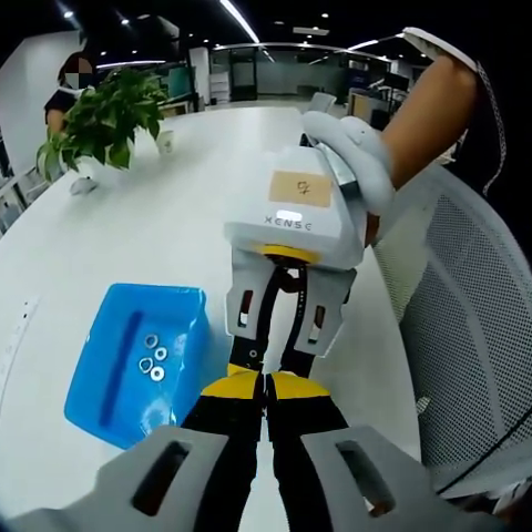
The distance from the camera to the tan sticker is 89 mm.
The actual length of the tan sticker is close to 25 mm.
